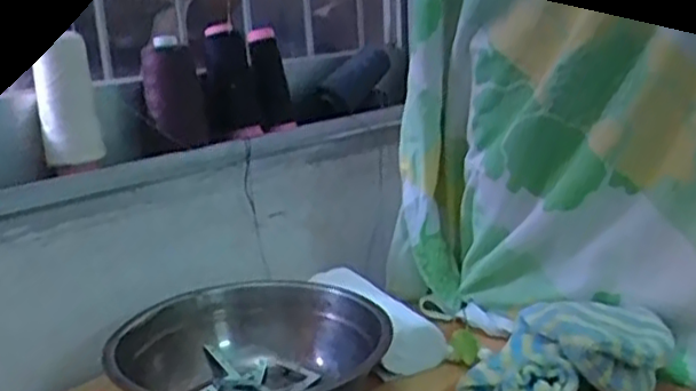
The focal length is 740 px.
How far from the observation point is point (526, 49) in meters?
0.640

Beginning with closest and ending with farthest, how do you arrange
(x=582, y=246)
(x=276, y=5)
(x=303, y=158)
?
1. (x=582, y=246)
2. (x=303, y=158)
3. (x=276, y=5)

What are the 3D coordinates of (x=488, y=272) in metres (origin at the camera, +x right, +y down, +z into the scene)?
(0.134, 0.074, 0.705)

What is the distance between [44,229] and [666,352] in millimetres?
512

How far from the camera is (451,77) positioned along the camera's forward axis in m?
0.683

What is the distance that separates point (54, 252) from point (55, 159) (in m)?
0.081

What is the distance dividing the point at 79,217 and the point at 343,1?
27.75 inches

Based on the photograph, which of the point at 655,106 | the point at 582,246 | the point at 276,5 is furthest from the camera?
the point at 276,5

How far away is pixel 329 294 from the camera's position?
0.661 m

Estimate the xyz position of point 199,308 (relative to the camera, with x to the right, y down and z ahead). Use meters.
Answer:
(-0.126, 0.096, 0.629)

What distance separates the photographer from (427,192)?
705 mm

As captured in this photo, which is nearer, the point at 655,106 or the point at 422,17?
the point at 655,106

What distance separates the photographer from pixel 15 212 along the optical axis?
2.013ft

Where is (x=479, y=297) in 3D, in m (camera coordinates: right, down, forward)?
(0.128, 0.100, 0.724)

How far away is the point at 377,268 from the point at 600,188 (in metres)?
0.333

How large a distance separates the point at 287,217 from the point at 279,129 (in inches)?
4.11

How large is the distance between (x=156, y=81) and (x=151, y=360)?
0.958ft

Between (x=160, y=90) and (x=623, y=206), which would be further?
(x=160, y=90)

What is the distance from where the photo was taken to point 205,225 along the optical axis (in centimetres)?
74.8

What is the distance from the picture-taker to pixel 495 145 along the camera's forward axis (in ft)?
2.174

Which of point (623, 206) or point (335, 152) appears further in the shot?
point (335, 152)

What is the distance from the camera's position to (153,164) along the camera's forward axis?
71.9 centimetres

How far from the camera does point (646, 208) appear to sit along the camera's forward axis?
59.7 centimetres
